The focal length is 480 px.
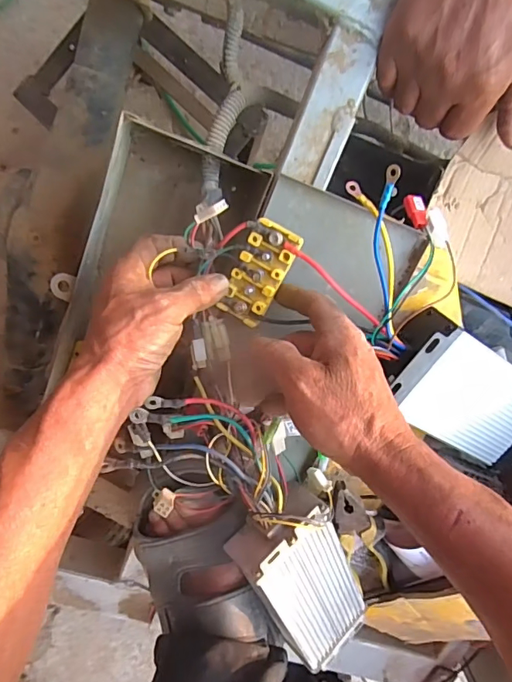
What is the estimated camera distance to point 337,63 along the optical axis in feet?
1.16

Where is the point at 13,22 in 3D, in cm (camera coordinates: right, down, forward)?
(-45.1, -59.4, 89.3)

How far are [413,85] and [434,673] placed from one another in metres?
0.64

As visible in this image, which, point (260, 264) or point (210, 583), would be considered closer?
point (260, 264)

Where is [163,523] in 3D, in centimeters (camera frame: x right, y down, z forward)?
(-8.2, 16.3, 42.8)

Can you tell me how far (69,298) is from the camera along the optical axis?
412mm

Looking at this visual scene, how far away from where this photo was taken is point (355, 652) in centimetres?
56.6

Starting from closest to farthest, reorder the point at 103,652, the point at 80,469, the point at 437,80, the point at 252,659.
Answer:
the point at 80,469
the point at 437,80
the point at 252,659
the point at 103,652

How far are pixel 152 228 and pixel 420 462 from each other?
32.8 centimetres

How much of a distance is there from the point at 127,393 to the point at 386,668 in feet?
1.62

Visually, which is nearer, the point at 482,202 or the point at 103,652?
the point at 482,202

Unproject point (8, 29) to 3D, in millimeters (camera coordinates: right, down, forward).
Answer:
(-462, -580, 893)

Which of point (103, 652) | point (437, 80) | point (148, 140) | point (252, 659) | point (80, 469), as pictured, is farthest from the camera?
point (103, 652)

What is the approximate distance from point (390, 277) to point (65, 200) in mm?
395

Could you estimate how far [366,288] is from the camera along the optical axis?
39.6cm

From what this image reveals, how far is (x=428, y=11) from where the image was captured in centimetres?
31.9

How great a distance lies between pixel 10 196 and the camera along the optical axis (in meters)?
0.56

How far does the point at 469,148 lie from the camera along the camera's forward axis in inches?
15.35

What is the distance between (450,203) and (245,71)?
714 mm

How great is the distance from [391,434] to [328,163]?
0.703 ft

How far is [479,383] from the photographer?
44.3cm

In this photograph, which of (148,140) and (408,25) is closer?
(408,25)

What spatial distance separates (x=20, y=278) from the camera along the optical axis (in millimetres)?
582
